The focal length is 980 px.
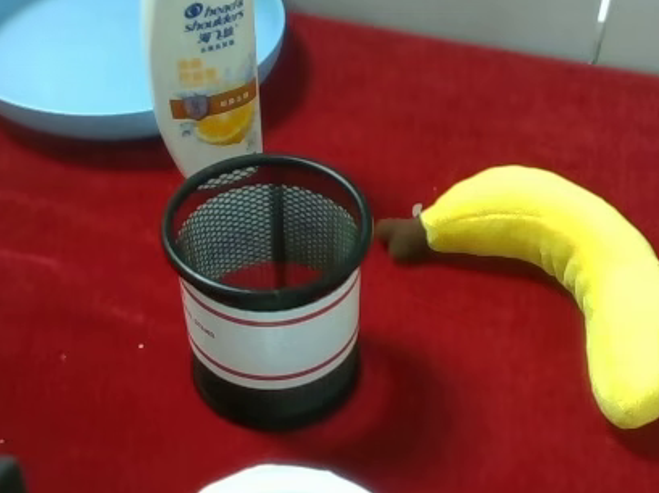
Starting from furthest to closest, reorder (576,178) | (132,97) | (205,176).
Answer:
(132,97)
(576,178)
(205,176)

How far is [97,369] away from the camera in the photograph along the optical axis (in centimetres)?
47.3

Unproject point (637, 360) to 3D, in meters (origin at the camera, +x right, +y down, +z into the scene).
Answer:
(0.136, 0.050, 0.428)

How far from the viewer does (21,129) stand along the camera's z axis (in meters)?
0.602

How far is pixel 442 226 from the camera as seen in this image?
51.4cm

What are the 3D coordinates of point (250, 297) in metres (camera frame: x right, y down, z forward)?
(-0.031, 0.020, 0.385)

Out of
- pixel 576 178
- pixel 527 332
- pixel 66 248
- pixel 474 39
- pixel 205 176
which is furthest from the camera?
pixel 474 39

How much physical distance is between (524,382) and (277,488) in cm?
14.4

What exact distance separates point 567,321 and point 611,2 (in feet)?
0.824

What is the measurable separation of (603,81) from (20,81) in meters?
0.373

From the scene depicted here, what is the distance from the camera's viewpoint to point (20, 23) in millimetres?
672

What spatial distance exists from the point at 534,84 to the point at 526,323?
0.211 metres

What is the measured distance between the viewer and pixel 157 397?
1.512ft

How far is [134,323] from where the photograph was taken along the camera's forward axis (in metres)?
0.493

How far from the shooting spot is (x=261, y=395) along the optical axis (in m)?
0.430

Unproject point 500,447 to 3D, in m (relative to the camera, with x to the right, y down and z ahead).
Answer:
(0.077, 0.091, 0.439)

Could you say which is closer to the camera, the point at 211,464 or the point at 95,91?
the point at 211,464

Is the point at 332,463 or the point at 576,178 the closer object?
the point at 332,463

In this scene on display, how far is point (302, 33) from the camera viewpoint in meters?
0.681

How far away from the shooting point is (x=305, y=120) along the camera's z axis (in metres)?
0.613

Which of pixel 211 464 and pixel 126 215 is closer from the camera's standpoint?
pixel 211 464

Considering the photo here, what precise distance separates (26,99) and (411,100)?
0.781ft

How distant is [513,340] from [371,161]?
0.155 m
